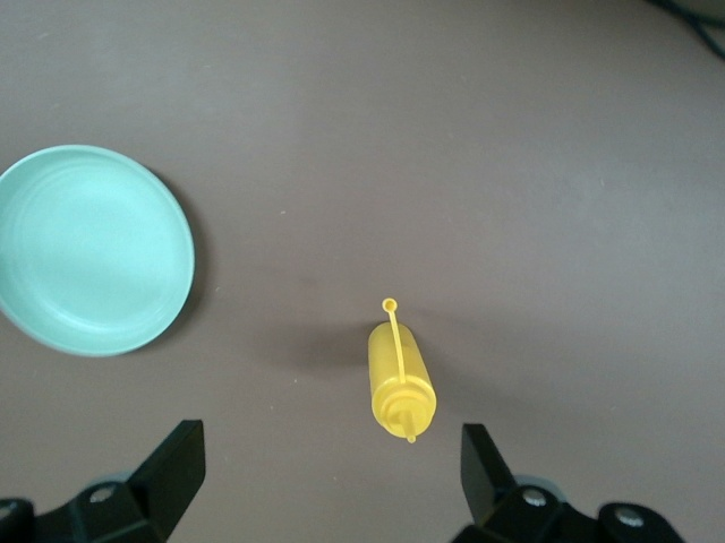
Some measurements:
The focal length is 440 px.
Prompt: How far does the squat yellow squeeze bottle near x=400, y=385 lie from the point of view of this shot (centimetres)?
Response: 31.7 centimetres

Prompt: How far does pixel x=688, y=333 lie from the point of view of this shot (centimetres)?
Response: 46.2 centimetres

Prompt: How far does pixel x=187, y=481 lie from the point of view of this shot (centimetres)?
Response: 13.6 centimetres

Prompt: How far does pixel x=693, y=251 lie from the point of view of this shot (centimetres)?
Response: 44.6 centimetres

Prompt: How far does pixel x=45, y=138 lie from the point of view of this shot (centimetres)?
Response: 41.3 centimetres

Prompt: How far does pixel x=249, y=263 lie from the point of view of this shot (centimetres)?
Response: 43.8 centimetres

